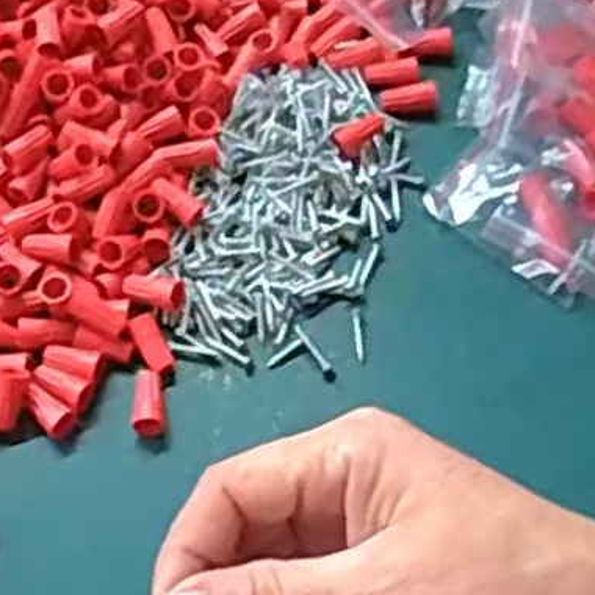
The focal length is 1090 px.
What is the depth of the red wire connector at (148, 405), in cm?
39.3
